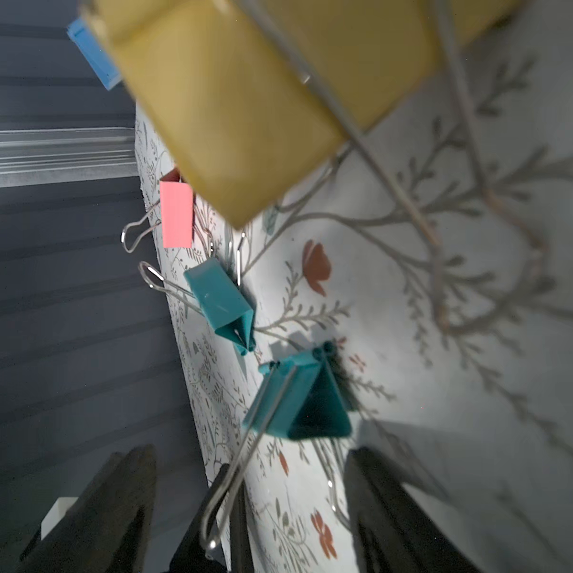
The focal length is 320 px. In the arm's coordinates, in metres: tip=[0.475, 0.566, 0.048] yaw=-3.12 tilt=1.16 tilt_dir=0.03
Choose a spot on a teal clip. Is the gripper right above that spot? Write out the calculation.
Teal clip: pixel (310, 402)
Spot straight below the gripper: (331, 431)
Gap right in the image ≈ -0.001 m
Gap up in the image ≈ 0.016 m
Image right, in the arm's axes = (cos(yaw), sin(yaw)) = (cos(-3.12), sin(-3.12)) = (-1.000, -0.022)
Image up, in the arm's axes = (-sin(yaw), cos(yaw)) = (0.022, -1.000)
Move = gap right * image right + gap up * image up = -0.001 * (-1.000, -0.022) + 0.016 * (0.022, -1.000) = (0.001, -0.016) m
New position = tip + move = (0.475, 0.566) + (0.001, -0.016) = (0.476, 0.550) m
Distance to move = sqrt(0.001^2 + (-0.016)^2) = 0.016 m
Lined up (within 0.02 m)? 0.016 < 0.02, so yes
